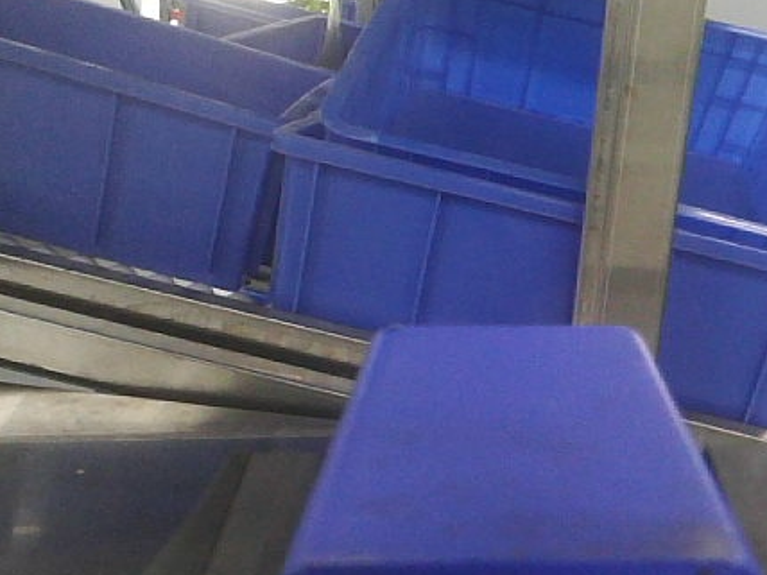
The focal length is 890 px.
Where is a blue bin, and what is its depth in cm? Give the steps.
Location: (520, 556)
Edge pixels: (300, 527), (737, 527)
Size in the image = 737 − 300 = 437 px
Physical size ≈ 3.7 cm
Distance = focal length × physical size ÷ size in the image = 890 × 3.7 ÷ 437 = 7.5 cm
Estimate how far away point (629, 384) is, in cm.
10.2
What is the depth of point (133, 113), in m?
0.729
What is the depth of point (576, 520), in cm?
7.6
